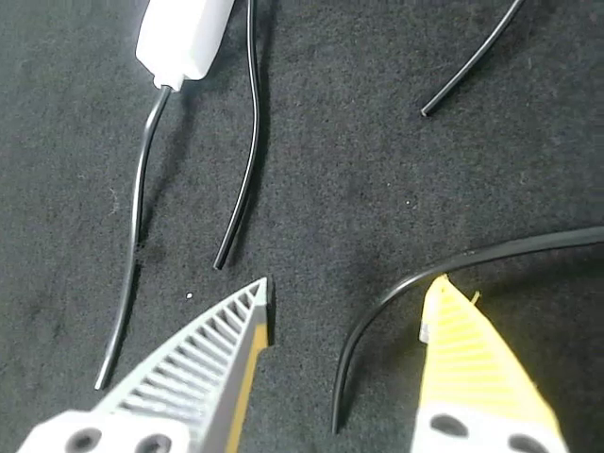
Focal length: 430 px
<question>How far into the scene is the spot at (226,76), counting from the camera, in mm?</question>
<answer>Somewhere near 186 millimetres.</answer>
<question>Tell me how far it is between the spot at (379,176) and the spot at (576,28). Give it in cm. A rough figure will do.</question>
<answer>8 centimetres or so.</answer>
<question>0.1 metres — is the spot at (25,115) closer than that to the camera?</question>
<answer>no</answer>
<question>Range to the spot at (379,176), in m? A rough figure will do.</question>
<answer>Looks like 0.15 metres.</answer>
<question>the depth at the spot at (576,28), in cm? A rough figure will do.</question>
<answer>Around 14 centimetres.</answer>
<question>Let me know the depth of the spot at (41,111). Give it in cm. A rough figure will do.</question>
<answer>Roughly 22 centimetres.</answer>
